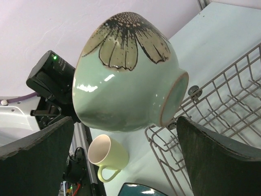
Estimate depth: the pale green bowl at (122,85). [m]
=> Roughly 0.129 m.
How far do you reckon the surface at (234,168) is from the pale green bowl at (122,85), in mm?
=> Roughly 84 mm.
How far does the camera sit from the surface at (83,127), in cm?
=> Roughly 74.6 cm.
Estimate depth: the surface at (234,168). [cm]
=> Roughly 7.0 cm.
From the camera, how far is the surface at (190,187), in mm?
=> Roughly 384 mm.
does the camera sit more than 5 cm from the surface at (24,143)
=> Yes.
